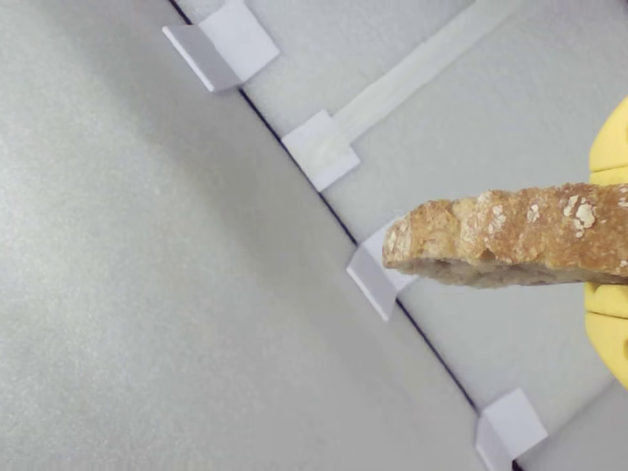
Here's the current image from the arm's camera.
Depth of the surface at (280, 78) from the viewer? No need to be exact. Spell it out.
Fifty-two centimetres
distance from camera to the surface at (449, 99)? No need to be exact. Spell it out.
Fifty-five centimetres
distance camera the surface at (272, 62)
No need to be exact. Spell it out.
Fifty-two centimetres
If you stretched a string from the surface at (594, 108) straight to the surface at (543, 342), how long would it be? No need to be exact. Spell it out.
Twenty-nine centimetres
How far away from the viewer does the surface at (513, 84) sit? No need to be exact. Spell it out.
Fifty-six centimetres
So how far away from us is the surface at (543, 342) in this picture? No need to be exact. Spell it out.
Fifty-seven centimetres
